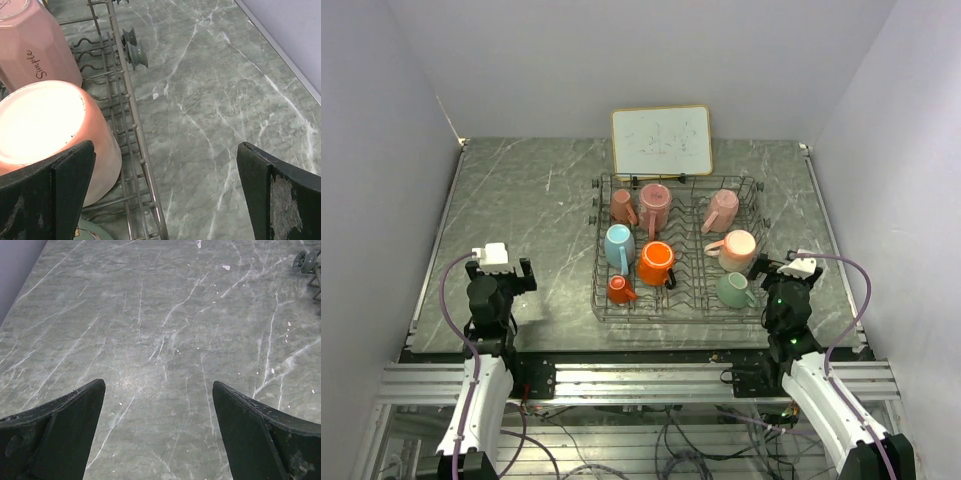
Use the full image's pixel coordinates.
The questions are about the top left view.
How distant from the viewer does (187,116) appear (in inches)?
11.64

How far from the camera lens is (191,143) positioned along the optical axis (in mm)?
274

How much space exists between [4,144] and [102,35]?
0.908ft

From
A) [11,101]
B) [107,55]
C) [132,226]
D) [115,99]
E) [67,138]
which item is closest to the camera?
[67,138]

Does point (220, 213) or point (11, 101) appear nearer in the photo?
point (11, 101)

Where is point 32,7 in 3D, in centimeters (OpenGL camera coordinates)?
(-11.7, 10.3, -22.4)

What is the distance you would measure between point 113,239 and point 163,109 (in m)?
0.155

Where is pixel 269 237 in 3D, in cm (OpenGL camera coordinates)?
(4.7, -5.1, -10.1)

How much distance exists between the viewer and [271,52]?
1.154ft

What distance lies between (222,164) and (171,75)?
144 millimetres

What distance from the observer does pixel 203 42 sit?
37.3 centimetres

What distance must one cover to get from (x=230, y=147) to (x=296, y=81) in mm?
146

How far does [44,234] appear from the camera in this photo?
0.296 ft

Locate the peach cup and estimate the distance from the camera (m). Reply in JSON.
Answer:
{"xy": [40, 124], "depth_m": 0.176}

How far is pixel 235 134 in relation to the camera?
27.7cm

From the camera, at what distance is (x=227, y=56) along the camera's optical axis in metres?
0.352

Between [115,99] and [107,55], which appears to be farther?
[107,55]

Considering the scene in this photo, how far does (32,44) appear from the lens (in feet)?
0.750
